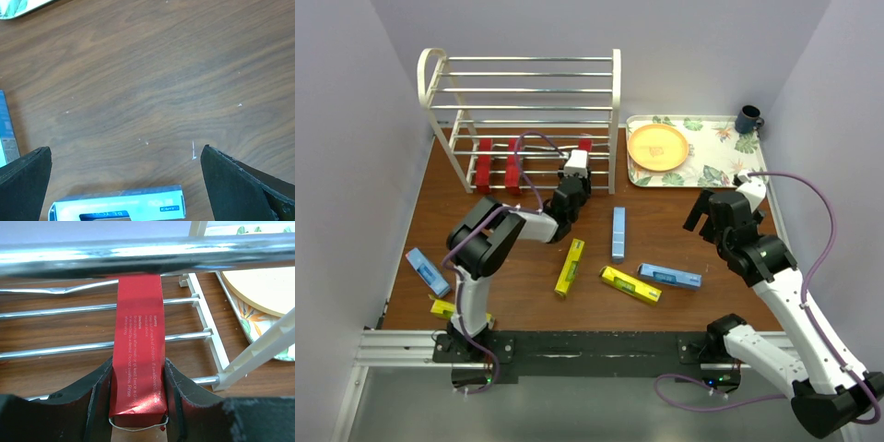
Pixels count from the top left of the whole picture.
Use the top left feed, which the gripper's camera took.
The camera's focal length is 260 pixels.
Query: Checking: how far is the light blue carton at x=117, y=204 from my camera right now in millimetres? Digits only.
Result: 309
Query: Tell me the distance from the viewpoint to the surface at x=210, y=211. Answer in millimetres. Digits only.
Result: 335
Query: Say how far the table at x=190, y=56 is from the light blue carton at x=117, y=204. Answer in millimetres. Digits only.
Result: 211
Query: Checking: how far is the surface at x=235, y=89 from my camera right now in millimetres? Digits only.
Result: 347
